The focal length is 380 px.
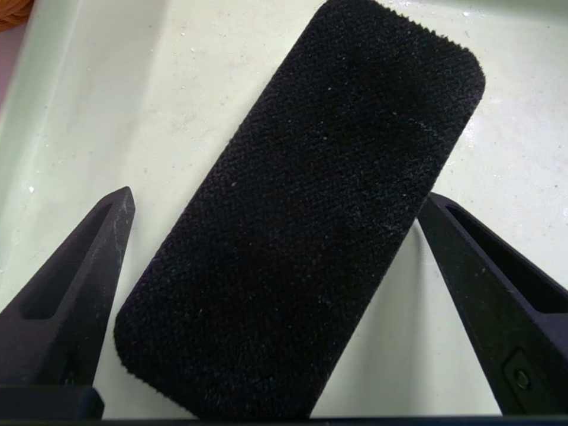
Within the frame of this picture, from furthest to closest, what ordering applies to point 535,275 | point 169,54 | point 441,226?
point 169,54 > point 441,226 > point 535,275

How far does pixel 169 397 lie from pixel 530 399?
0.260ft

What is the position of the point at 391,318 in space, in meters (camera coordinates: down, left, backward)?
(0.035, -0.035, -0.131)

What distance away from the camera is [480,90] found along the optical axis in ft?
0.390

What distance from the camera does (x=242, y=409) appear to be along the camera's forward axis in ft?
0.309

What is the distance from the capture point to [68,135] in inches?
5.20

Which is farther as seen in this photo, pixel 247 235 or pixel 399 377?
pixel 399 377

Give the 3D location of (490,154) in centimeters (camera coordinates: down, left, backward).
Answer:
(-2.1, -7.5, -14.6)

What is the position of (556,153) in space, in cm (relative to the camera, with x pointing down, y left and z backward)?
(-2.2, -9.9, -14.9)

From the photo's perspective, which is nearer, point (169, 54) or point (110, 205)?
point (110, 205)

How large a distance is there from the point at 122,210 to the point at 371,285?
0.073 m

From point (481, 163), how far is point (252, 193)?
90mm

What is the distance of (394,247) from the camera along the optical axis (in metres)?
0.107

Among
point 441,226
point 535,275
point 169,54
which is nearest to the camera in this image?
point 535,275

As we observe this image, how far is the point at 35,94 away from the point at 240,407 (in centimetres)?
12.7

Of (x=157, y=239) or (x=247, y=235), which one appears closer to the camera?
(x=247, y=235)

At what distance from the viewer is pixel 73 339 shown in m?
0.073

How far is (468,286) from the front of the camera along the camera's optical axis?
10.0 centimetres

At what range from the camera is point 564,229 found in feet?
0.470

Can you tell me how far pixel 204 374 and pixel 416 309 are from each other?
7.5 centimetres

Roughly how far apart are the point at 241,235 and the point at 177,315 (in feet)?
0.088

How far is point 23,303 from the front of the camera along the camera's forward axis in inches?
2.84

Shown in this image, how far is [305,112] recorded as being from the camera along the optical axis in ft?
0.366
